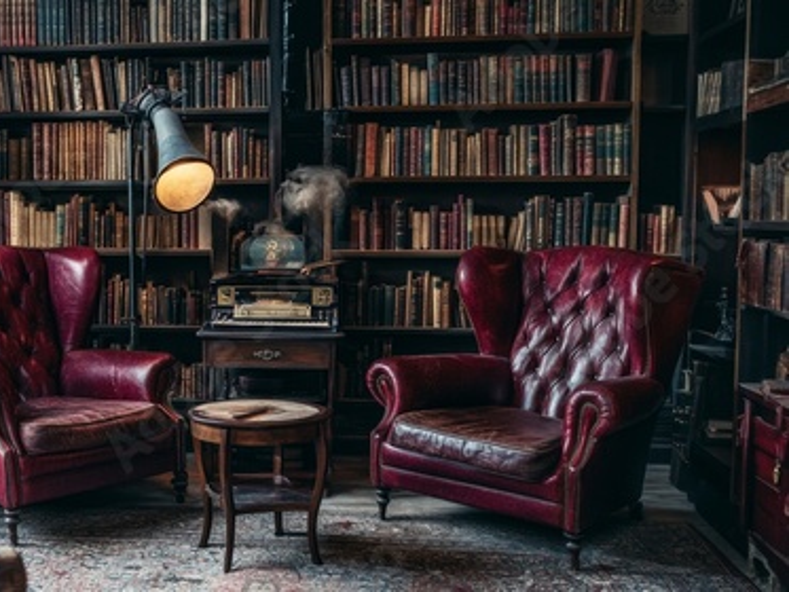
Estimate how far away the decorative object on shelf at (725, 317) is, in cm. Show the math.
Opposite edges: (726, 286), (723, 341)
Real size ≈ 23.1 cm
Size in the image = sqrt((726 - 723)^2 + (341 - 286)^2) = 55 px
Focal length ≈ 980 px
Depth = focal length * real size / size in the image = 980 * 23.1 / 55 = 411.6 cm
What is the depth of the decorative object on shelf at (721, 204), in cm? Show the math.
Opposite edges: (702, 201), (741, 201)
Real size ≈ 17.0 cm
Size in the image = 741 - 702 = 39 px
Depth = focal length * real size / size in the image = 980 * 17.0 / 39 = 427.2 cm
